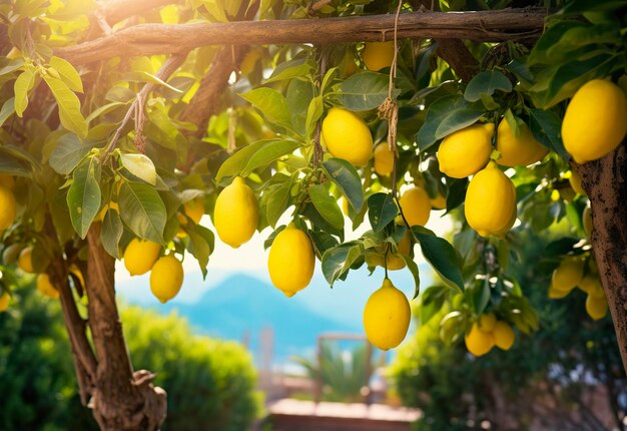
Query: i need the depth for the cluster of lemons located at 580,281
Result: Approximately 6.0 feet
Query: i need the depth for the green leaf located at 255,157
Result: Approximately 4.2 feet
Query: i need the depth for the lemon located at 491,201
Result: Approximately 4.1 feet
